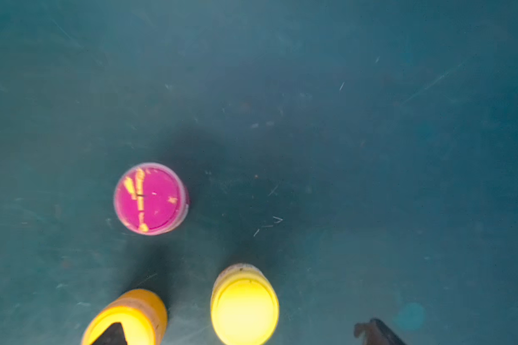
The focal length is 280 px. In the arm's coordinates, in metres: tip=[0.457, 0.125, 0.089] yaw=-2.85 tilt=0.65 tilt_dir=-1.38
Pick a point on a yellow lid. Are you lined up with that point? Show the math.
Yellow lid: pixel (243, 300)
Spot straight below the gripper: (233, 310)
Error right in the picture ≈ 0.004 m
Error up in the picture ≈ 0.004 m
Picture right, in the arm's axes = (cos(yaw), sin(yaw)) = (cos(-2.85), sin(-2.85)) = (-0.958, -0.287)
Picture up, in the arm's axes = (-sin(yaw), cos(yaw)) = (0.287, -0.958)
Move = error right × picture right + error up × picture up = 0.004 × (-0.958, -0.287) + 0.004 × (0.287, -0.958) = (-0.003, -0.005) m
New position = tip + move = (0.457, 0.125) + (-0.003, -0.005) = (0.454, 0.120) m
Distance to move = √((-0.003)² + (-0.005)²) = 0.006 m
Lined up (within 0.02 m)? 0.006 < 0.02, so yes
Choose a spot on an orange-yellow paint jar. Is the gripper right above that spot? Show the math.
Orange-yellow paint jar: pixel (136, 309)
Spot straight below the gripper: (233, 310)
Error right in the picture ≈ -0.047 m
Error up in the picture ≈ 0.000 m
Picture right, in the arm's axes = (cos(yaw), sin(yaw)) = (cos(-2.85), sin(-2.85)) = (-0.958, -0.287)
Picture up, in the arm's axes = (-sin(yaw), cos(yaw)) = (0.287, -0.958)
Move = error right × picture right + error up × picture up = -0.047 × (-0.958, -0.287) + 0.000 × (0.287, -0.958) = (0.045, 0.013) m
New position = tip + move = (0.457, 0.125) + (0.045, 0.013) = (0.502, 0.138) m
Distance to move = √(0.045² + 0.013²) = 0.047 m
Lined up (within 0.02 m)? 0.047 ≥ 0.02, so no
